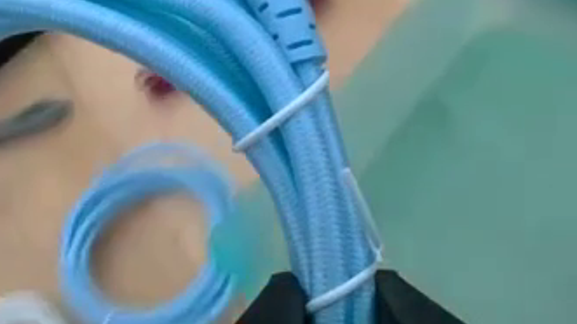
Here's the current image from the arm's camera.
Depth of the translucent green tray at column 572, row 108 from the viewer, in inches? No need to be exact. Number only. 13
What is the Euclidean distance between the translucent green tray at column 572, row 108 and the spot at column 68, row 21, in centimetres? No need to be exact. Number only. 31
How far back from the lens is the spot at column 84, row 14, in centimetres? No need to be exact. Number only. 10
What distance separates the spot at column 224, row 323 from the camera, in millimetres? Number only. 342
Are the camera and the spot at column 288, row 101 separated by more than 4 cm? yes
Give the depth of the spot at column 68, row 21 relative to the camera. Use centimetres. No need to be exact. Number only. 10
